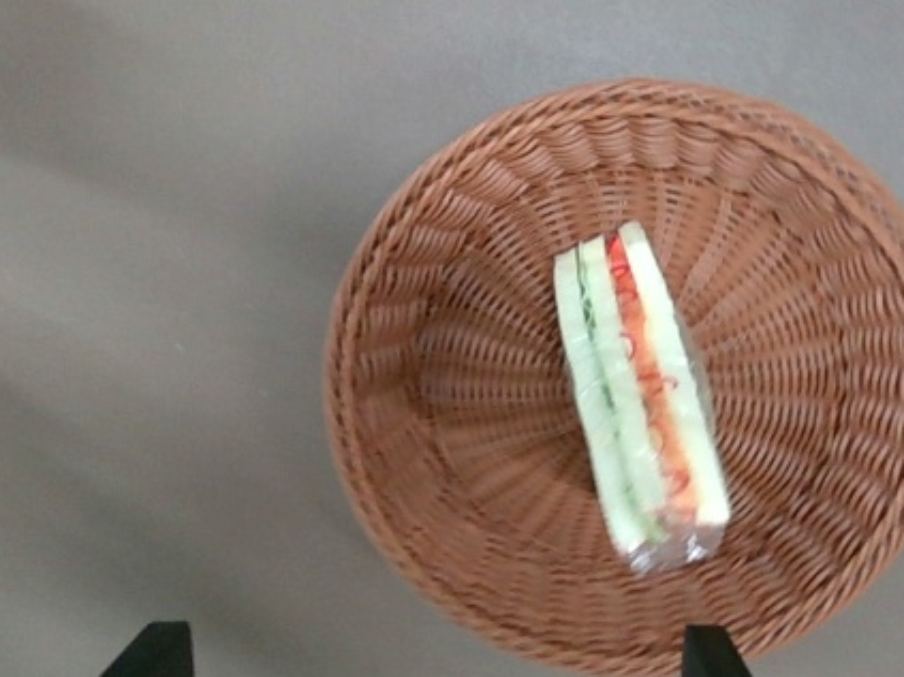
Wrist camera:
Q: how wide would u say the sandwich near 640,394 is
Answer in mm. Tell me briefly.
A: The width across the sandwich near 640,394 works out to 55 mm.
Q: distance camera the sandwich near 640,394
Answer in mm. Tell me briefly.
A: The sandwich near 640,394 has a depth from the camera of 351 mm.
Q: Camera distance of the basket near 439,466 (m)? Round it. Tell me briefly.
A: From the viewpoint of this photo, the basket near 439,466 is 0.46 m away.
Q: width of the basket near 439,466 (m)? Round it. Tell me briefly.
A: Edge to edge, the basket near 439,466 spans 0.29 m.
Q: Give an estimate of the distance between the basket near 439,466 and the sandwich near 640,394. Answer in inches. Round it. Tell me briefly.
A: The basket near 439,466 and the sandwich near 640,394 sit about 6 in from each other.
